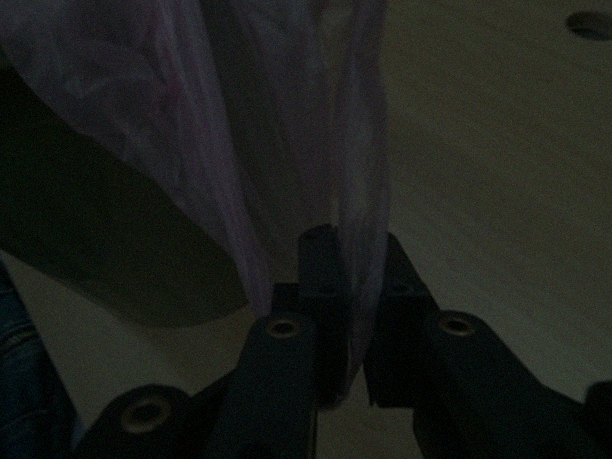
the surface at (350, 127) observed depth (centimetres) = 9.8
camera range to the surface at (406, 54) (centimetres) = 38.0
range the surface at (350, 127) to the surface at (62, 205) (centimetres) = 11.7
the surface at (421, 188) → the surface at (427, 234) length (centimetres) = 3.9
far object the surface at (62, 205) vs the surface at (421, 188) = surface at (421, 188)
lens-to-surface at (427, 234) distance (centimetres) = 27.3
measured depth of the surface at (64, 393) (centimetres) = 26.2
